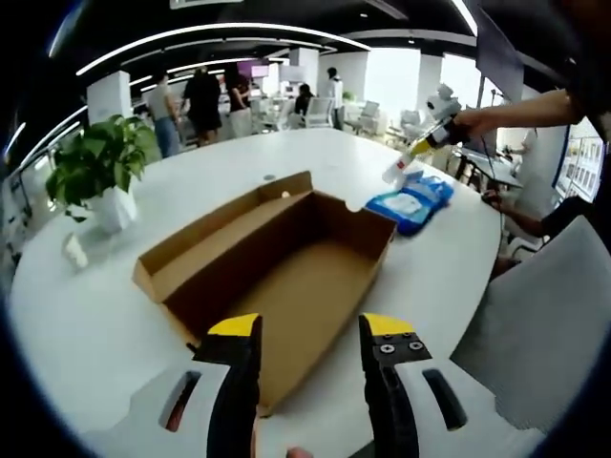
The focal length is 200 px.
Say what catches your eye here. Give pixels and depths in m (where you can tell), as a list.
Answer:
- brown cardboard shoe box (286, 267): 0.318 m
- potted plant (95, 172)
- tube (396, 172): 0.406 m
- small white cup (72, 250)
- grey chair (535, 315)
- white table (95, 324)

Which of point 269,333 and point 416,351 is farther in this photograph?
point 269,333

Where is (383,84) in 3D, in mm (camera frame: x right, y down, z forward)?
(1867, -3787, 4127)

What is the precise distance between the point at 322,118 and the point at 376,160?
2642 mm

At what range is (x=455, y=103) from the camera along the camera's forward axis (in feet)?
0.950

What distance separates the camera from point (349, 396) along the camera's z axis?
6.66 inches

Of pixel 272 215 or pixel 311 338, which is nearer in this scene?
pixel 311 338

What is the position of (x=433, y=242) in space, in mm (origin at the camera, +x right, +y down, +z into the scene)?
(262, 33, 380)

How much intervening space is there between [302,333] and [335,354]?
51 millimetres

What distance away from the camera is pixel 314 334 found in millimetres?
232

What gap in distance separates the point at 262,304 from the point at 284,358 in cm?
8.4

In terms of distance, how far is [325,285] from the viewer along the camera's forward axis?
29.3 cm

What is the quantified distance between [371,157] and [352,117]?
3.818 meters

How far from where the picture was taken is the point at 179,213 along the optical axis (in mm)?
427

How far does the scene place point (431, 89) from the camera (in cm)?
338.0

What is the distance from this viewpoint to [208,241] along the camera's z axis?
0.300 meters

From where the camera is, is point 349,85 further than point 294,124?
Yes

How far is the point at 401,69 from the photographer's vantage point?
3.590 metres
